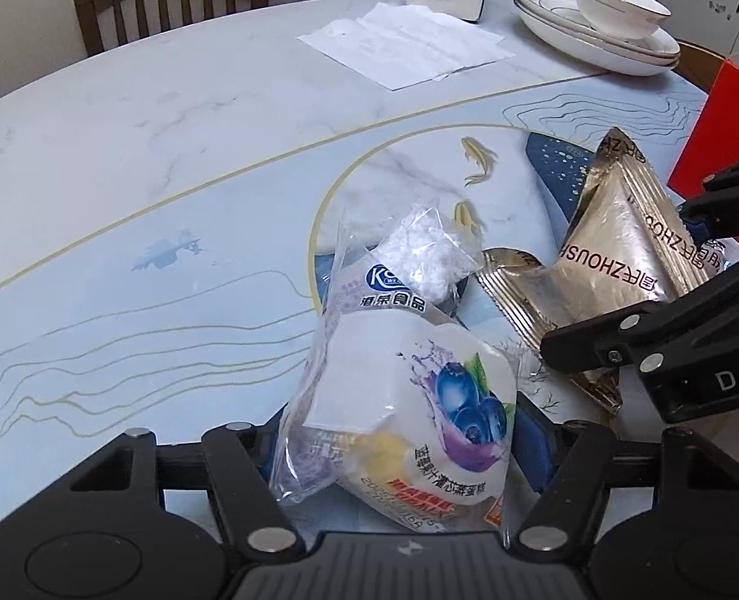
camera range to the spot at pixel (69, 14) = 73.0 centimetres
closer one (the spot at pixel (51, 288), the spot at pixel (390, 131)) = The spot at pixel (51, 288)
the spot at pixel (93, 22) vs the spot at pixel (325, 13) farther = The spot at pixel (93, 22)
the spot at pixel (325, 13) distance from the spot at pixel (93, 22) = 72.4 centimetres
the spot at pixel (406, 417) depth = 9.9 centimetres
